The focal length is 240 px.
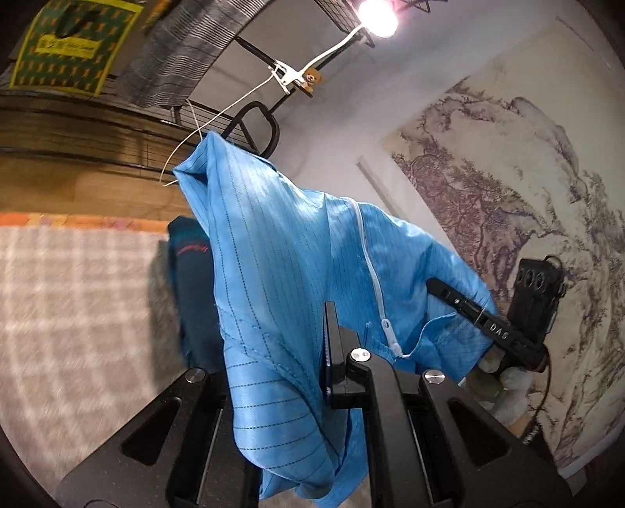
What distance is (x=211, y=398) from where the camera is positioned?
6.3cm

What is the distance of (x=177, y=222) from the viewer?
0.272 meters

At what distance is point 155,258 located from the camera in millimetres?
258

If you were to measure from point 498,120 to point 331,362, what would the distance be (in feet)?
3.697

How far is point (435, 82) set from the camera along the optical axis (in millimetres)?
819

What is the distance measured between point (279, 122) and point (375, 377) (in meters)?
1.515

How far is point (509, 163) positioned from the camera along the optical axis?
67.4 centimetres

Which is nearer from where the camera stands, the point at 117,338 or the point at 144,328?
the point at 117,338

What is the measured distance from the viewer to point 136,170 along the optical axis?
68.0 cm

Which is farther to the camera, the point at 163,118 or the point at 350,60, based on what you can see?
the point at 350,60

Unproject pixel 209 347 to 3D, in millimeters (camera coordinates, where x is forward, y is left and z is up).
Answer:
(195, 96, -91)

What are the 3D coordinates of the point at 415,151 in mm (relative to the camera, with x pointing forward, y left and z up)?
(890, -423, 402)

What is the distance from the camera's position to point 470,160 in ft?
2.508

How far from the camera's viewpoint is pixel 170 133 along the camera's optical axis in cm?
87.3

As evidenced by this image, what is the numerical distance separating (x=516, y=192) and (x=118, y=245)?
3.691ft

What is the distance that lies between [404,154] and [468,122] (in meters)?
0.334

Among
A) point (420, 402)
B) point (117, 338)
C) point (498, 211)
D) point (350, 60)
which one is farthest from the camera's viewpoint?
point (350, 60)

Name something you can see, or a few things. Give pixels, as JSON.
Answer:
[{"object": "pale checked rug", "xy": [70, 305]}]
